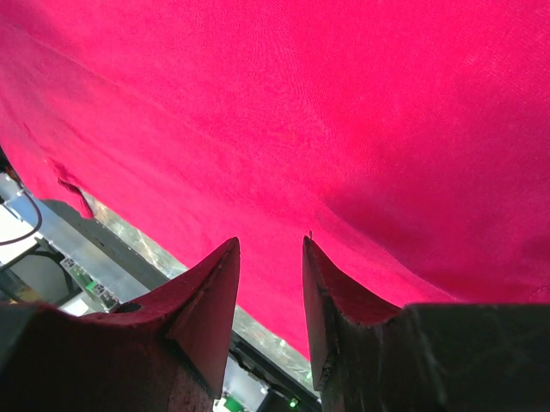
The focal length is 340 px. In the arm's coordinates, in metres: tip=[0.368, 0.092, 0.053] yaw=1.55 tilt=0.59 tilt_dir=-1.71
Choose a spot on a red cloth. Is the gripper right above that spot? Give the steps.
Red cloth: pixel (381, 126)
Spot straight below the gripper: (311, 197)
Offset right in the image ~ 0.027 m
Offset up in the image ~ 0.052 m
Image right, in the arm's axes = (cos(yaw), sin(yaw)) = (cos(1.55), sin(1.55)) = (0.021, 1.000)
Image up, in the arm's axes = (-sin(yaw), cos(yaw)) = (-1.000, 0.021)
Move = offset right * image right + offset up * image up = 0.027 * (0.021, 1.000) + 0.052 * (-1.000, 0.021) = (-0.051, 0.028) m
New position = tip + move = (0.368, 0.092) + (-0.051, 0.028) = (0.317, 0.120) m
Distance to move = sqrt((-0.051)**2 + 0.028**2) = 0.058 m
Lined up (within 0.02 m)? 0.058 >= 0.02, so no
